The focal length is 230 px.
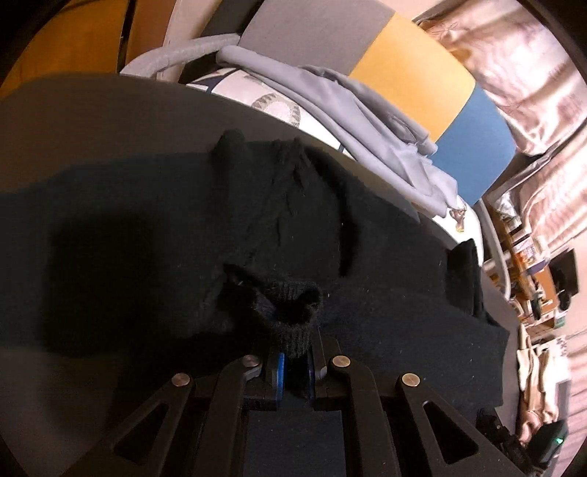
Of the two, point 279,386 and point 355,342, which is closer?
point 279,386

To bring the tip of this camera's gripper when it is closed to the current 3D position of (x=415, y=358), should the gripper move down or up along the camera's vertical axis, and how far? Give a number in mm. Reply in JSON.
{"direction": "down", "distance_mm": 36}

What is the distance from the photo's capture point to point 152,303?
0.323ft

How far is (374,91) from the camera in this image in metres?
0.488

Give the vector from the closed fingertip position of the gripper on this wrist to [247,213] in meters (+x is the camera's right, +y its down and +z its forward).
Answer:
(-0.028, -0.062, 0.010)

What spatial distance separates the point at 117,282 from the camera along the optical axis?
0.311 feet

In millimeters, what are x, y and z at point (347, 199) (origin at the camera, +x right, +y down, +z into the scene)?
(45, -46, 176)

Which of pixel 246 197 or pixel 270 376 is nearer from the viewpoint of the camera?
pixel 270 376

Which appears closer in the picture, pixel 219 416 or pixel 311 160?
pixel 219 416

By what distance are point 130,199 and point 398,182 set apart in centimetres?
53.3

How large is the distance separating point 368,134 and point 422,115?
31.8 centimetres

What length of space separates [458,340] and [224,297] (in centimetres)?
20.9

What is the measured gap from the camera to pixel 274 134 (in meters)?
0.212

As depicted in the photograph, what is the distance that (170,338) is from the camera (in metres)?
0.096

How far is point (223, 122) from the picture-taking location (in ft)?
0.619

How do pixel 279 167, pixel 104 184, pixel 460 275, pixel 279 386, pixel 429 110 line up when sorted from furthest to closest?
pixel 429 110, pixel 460 275, pixel 279 167, pixel 104 184, pixel 279 386

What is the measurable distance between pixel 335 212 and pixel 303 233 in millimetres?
36

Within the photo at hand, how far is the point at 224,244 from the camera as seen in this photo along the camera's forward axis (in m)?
0.127

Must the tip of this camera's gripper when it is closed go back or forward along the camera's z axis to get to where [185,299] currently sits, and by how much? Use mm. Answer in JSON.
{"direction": "back", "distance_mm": 24}

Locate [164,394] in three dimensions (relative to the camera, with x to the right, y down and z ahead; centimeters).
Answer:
(-4.3, 4.6, 5.6)

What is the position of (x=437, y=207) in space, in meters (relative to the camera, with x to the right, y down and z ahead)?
(0.384, -0.129, 0.503)

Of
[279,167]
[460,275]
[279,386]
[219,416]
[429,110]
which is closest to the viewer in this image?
[219,416]

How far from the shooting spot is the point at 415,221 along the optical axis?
0.207 m

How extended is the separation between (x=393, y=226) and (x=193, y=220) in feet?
0.529

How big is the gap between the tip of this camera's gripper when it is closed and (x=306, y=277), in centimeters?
2.5

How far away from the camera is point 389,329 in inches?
5.07

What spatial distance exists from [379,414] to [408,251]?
6.43 inches
